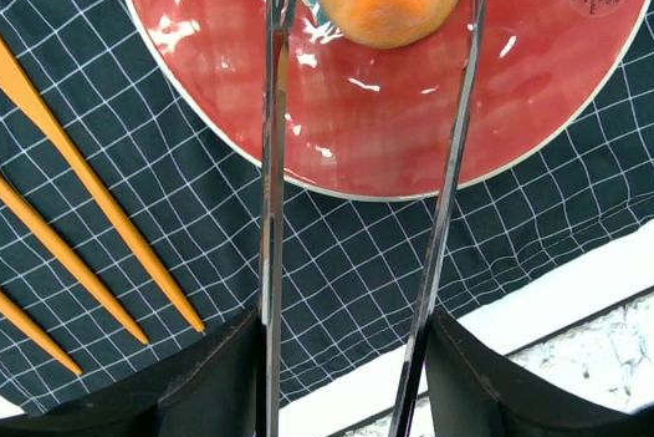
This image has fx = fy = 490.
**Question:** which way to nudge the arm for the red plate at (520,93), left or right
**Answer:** right

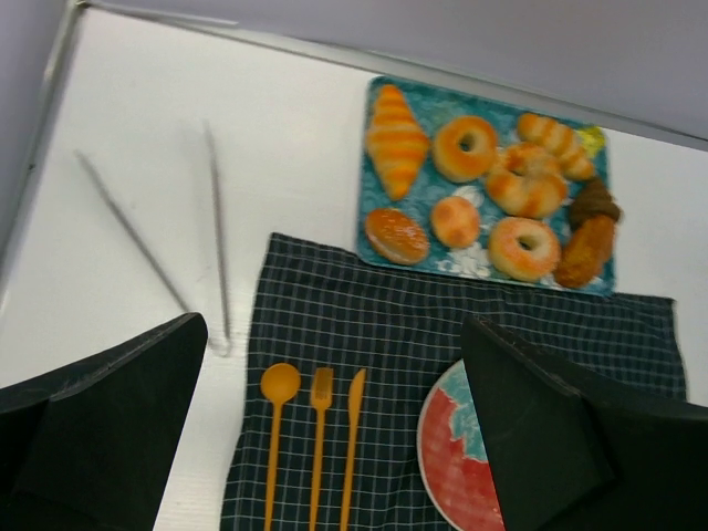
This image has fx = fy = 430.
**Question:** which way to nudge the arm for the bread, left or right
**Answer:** right

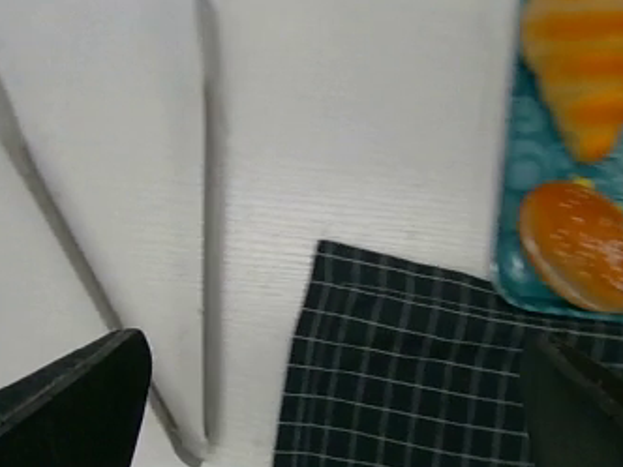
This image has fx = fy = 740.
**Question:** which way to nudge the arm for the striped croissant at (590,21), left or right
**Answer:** right

